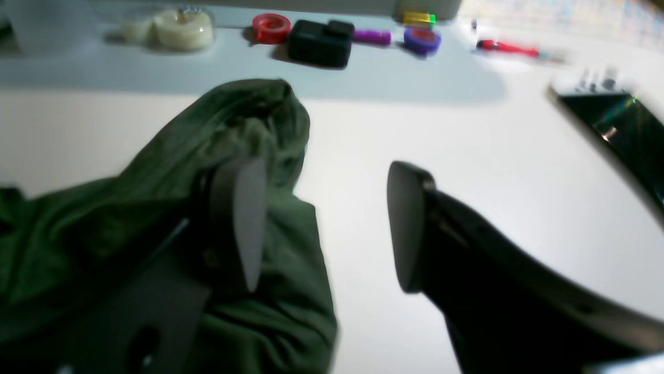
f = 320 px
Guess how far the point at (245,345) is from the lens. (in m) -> 0.173
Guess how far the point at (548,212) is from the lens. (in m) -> 0.288
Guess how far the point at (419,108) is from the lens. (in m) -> 0.358
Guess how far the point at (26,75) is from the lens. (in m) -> 0.294
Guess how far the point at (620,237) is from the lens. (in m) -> 0.283
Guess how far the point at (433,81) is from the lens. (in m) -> 0.399
